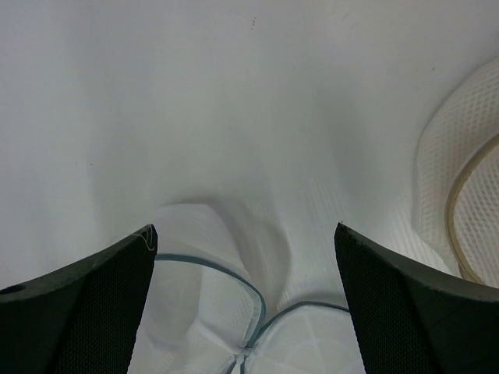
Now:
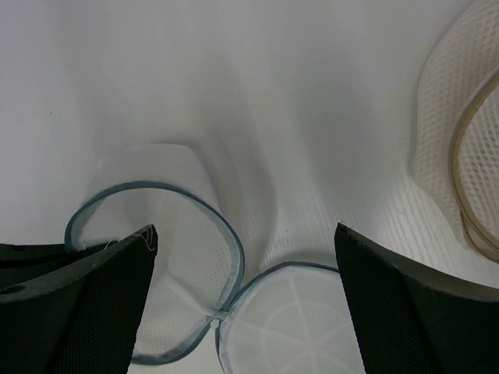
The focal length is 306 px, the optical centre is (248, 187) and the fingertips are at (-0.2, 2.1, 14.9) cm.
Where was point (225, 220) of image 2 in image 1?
[247, 267]
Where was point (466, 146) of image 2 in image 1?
[459, 208]
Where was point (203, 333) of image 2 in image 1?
[230, 369]
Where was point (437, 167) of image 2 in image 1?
[435, 225]
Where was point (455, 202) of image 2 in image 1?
[453, 255]
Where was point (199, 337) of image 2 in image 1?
[227, 372]
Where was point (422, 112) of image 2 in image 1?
[421, 178]
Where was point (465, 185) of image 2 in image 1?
[460, 242]
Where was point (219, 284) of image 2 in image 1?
[243, 325]
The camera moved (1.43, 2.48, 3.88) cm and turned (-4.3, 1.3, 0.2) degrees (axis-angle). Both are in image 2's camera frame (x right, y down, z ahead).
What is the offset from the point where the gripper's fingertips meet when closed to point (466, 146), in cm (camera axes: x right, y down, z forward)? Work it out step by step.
Same point in image 1: (459, 208)
Lens distortion: small
Without the rotation = (459, 208) rotated by (4.3, -1.3, -0.2) degrees = (448, 184)
Parallax in y = 184 - 146 = 38 px
Pixels from centre = 184 - 187 = -3 px
Depth = (focal length · move down - pixels from centre · move ahead) / parallax = (306 · 2.48 - (-3) · 3.88) / 38 = (758.88 - (-11.64)) / 38 = 770.52 / 38 = 20.3 cm
Right of the camera ≈ 14.7 cm
Down from the camera ≈ -2.8 cm
Offset = (right, down, depth) - fingertips = (14.7, -2.8, 20.3) - (-0.2, 2.1, 14.9) = (14.9, -4.9, 5.4) cm
Between the fingers? no
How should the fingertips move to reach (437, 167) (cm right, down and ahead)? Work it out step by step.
Same point in image 1: (435, 225)
Lens distortion: small
Without the rotation = (435, 225) rotated by (4.3, -1.3, -0.2) degrees = (425, 201)
Parallax in y = 201 - 167 = 34 px
Pixels from centre = 201 - 187 = 14 px
Depth = (focal length · move down - pixels from centre · move ahead) / parallax = (306 · 2.48 - 14 · 3.88) / 34 = (758.88 - 54.32) / 34 = 704.56 / 34 = 20.7 cm
Right of the camera = (x - centre x) · depth / focal length = (437 - 248) · 20.7 / 306 = 12.8 cm
Down from the camera = (y - centre y) · depth / focal length = (167 - 187) · 20.7 / 306 = -1.4 cm
Offset = (right, down, depth) - fingertips = (12.8, -1.4, 20.7) - (-0.2, 2.1, 14.9) = (13.0, -3.5, 5.8) cm
Between the fingers? no
